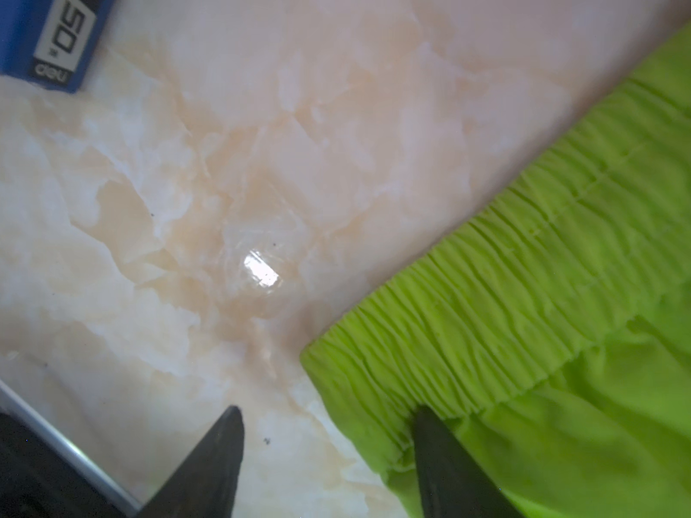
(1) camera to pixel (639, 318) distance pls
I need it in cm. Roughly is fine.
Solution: Approximately 9 cm.
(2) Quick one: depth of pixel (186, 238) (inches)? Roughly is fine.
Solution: Approximately 4 in.
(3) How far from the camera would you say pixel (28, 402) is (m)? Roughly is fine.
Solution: Approximately 0.12 m.
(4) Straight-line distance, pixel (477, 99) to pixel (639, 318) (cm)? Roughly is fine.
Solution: Approximately 8 cm.
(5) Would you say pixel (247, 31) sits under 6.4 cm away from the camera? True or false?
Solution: False.
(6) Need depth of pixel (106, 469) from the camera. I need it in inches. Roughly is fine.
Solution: Approximately 5 in.
